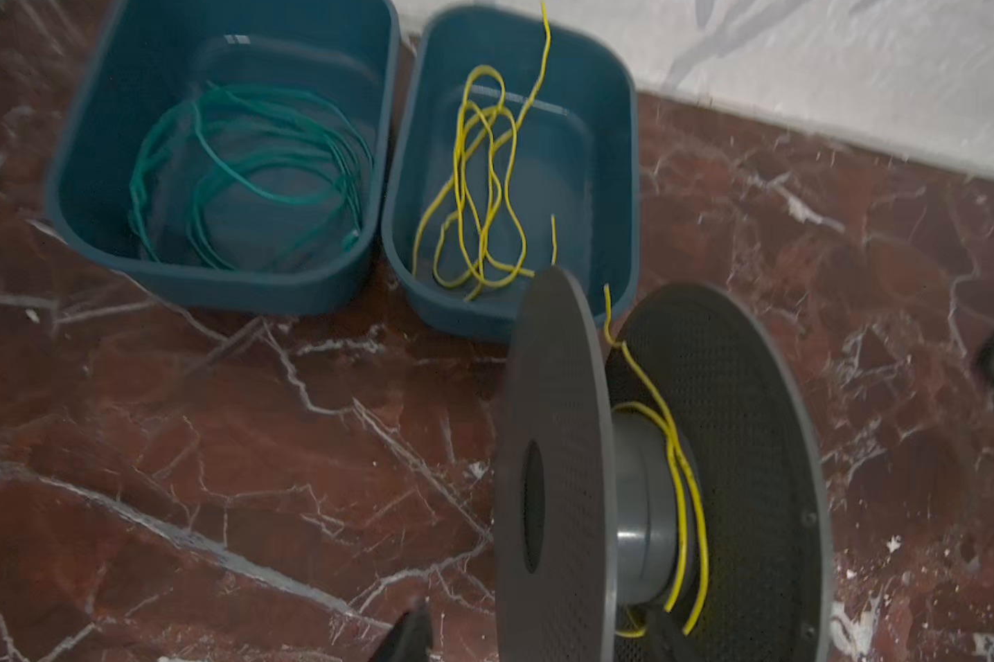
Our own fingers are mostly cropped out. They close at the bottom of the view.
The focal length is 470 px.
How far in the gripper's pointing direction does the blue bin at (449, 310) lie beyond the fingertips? 0.204 meters from the fingertips.
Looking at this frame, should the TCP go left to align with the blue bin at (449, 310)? Yes
